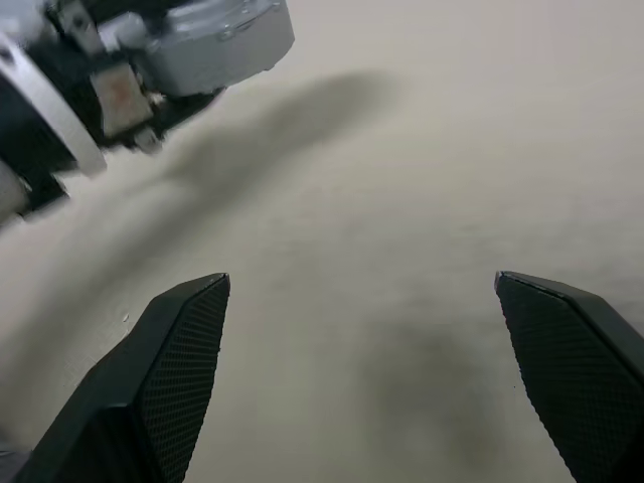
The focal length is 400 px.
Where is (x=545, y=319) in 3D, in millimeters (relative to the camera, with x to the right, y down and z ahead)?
(47, 16, 81)

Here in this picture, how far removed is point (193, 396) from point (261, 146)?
0.213m

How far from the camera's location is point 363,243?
0.573 ft

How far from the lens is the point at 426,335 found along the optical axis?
13.4 centimetres

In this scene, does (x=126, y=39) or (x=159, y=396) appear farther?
(x=126, y=39)

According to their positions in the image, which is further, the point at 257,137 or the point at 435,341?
the point at 257,137

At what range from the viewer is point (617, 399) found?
0.201ft

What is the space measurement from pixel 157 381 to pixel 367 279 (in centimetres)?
10.8

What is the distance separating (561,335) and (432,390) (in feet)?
0.181

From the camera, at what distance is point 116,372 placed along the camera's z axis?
0.061 metres

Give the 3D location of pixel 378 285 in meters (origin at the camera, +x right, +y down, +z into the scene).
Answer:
(0.024, 0.017, 0.157)

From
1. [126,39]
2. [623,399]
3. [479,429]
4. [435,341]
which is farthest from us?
[126,39]

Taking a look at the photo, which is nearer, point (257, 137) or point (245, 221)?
point (245, 221)

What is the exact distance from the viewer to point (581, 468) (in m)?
0.070

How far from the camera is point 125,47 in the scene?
177 millimetres

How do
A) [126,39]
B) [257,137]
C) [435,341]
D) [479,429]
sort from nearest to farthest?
1. [479,429]
2. [435,341]
3. [126,39]
4. [257,137]

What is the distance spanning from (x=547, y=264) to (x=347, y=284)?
72mm

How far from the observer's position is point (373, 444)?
0.119m

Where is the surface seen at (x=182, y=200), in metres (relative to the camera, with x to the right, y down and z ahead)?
(-0.088, -0.027, 0.260)

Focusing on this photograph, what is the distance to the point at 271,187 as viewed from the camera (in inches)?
9.05

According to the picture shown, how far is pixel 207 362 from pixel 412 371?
70 millimetres

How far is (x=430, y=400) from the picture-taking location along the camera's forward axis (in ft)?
0.393

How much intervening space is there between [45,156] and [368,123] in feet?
0.547
